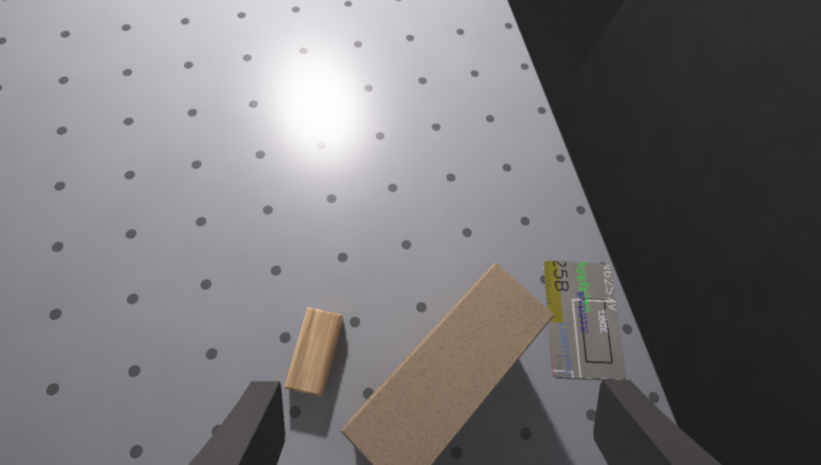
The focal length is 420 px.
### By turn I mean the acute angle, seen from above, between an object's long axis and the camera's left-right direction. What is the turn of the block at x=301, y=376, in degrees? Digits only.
78

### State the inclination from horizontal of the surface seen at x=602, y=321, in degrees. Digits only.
0

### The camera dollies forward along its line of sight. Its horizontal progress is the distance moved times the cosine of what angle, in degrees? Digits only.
70

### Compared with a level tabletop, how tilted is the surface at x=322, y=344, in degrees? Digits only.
0

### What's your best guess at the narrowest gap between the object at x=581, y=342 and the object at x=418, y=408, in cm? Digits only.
3

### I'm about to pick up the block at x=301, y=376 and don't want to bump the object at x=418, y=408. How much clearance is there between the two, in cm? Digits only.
2

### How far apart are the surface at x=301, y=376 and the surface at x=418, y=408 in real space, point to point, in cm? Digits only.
10

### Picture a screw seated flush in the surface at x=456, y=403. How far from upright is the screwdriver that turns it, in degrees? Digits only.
0

